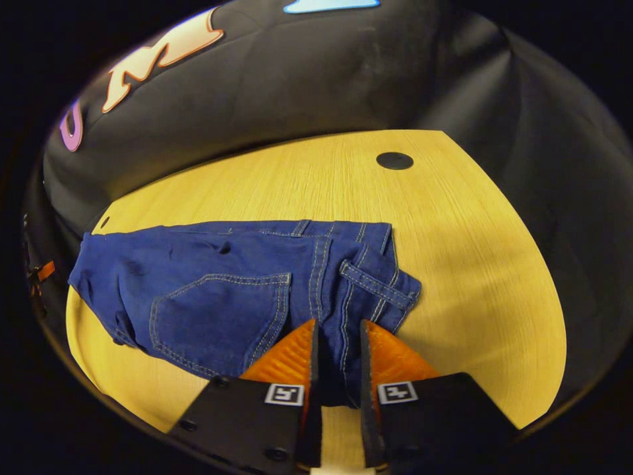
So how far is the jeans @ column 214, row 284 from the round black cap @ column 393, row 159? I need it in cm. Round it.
31 cm
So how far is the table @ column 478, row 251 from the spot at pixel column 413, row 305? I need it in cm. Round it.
10 cm
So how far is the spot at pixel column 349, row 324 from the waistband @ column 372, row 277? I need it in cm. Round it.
5 cm
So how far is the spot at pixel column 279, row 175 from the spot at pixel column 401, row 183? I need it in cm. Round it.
18 cm
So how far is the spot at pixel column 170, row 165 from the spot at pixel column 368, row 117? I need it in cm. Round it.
48 cm
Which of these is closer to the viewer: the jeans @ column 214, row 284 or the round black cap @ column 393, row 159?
the jeans
